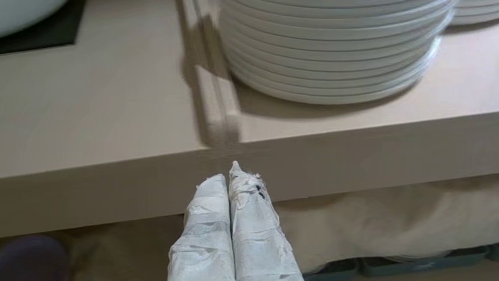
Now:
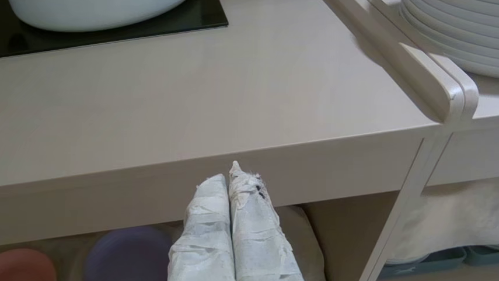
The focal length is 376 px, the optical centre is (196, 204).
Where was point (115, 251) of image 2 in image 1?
[13, 261]
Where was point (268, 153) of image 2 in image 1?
[35, 178]
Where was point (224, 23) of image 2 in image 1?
[71, 41]
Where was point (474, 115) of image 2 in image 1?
[242, 139]
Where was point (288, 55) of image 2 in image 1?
[107, 75]
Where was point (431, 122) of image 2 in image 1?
[200, 146]
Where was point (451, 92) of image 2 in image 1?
[213, 117]
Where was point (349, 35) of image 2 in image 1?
[175, 54]
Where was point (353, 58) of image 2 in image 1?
[164, 79]
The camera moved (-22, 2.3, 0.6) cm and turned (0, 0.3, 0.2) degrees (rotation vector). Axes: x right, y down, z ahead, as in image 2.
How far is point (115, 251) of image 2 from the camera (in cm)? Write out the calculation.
In image 1: (13, 261)
Lens distortion: small
With the camera's turn undone = (13, 261) rotated by (0, -0.3, -0.2) degrees = (11, 262)
Disparity in x = 11 - 115 = -104 px
Pixels from centre = 11 - 196 = -185 px
Depth = (focal length * move right - pixels from centre * move ahead) / disparity = (376 * (-22) - (-185) * 0.6) / (-104) = (-8272 - (-111)) / (-104) = -8161 / (-104) = 78.5 cm
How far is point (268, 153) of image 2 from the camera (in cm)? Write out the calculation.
In image 1: (35, 178)
Lens distortion: small
With the camera's turn undone = (35, 178) rotated by (0, -0.3, -0.2) degrees = (33, 179)
Disparity in x = 33 - 268 = -235 px
Pixels from centre = 33 - 196 = -163 px
Depth = (focal length * move right - pixels from centre * move ahead) / disparity = (376 * (-22) - (-163) * 0.6) / (-235) = (-8272 - (-97.8)) / (-235) = -8174.2 / (-235) = 34.8 cm
